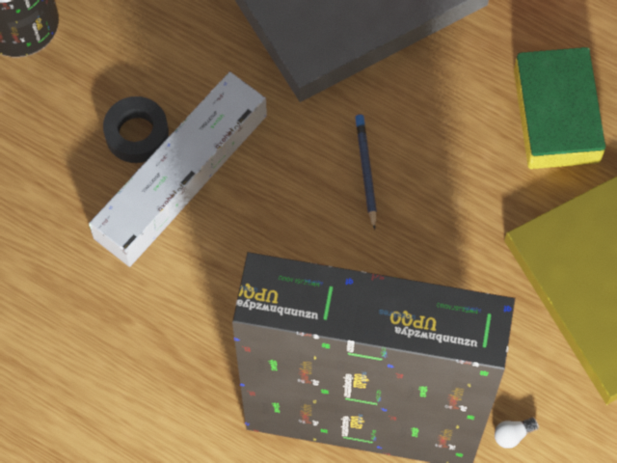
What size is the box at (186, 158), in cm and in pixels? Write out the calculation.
Actual span ≈ 19.0 cm
Edges: (106, 248), (252, 87)
Span in the image = √((252 − 106)² + (248 − 87)²) = 217 px
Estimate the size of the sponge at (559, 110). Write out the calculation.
Actual span ≈ 10.4 cm
Edges: (551, 50), (568, 165)
Span in the image = √((568 − 551)² + (165 − 50)²) = 116 px
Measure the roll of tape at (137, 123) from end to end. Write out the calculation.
Actual span ≈ 5.9 cm
Edges: (112, 151), (156, 103)
Span in the image = √((156 − 112)² + (151 − 103)²) = 65 px
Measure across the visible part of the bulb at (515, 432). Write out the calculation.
Actual span ≈ 3.6 cm
Edges: (494, 436), (536, 429)
Span in the image = √((536 − 494)² + (436 − 429)²) = 43 px
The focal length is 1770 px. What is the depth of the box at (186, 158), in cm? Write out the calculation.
Distance from the camera = focal length × actual span ÷ span in the image = 1770 × 19.0 ÷ 217 = 155.0 cm
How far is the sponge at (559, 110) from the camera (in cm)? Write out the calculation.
Distance from the camera = focal length × actual span ÷ span in the image = 1770 × 10.4 ÷ 116 = 158.7 cm
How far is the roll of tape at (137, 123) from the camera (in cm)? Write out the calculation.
Distance from the camera = focal length × actual span ÷ span in the image = 1770 × 5.9 ÷ 65 = 160.7 cm
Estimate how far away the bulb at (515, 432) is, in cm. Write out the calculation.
Distance from the camera = focal length × actual span ÷ span in the image = 1770 × 3.6 ÷ 43 = 148.2 cm
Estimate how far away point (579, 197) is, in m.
1.532
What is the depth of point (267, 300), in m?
1.224
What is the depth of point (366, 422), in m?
1.391
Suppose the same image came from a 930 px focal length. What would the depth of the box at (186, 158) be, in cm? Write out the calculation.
Distance from the camera = focal length × actual span ÷ span in the image = 930 × 19.0 ÷ 217 = 81.4 cm
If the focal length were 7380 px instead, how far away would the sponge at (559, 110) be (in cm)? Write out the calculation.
Distance from the camera = focal length × actual span ÷ span in the image = 7380 × 10.4 ÷ 116 = 661.7 cm
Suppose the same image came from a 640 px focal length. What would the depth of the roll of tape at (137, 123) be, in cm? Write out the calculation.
Distance from the camera = focal length × actual span ÷ span in the image = 640 × 5.9 ÷ 65 = 58.1 cm
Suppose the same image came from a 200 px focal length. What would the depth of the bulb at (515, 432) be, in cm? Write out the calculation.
Distance from the camera = focal length × actual span ÷ span in the image = 200 × 3.6 ÷ 43 = 16.7 cm
